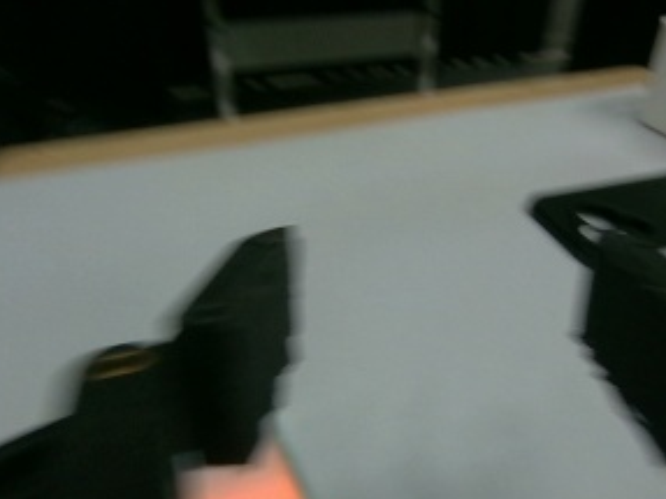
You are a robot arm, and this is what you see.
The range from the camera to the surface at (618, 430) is 20.9 centimetres.
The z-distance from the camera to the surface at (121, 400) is 6.3 centimetres.
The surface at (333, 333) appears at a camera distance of 26.2 centimetres.
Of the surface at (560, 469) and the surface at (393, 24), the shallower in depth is the surface at (560, 469).
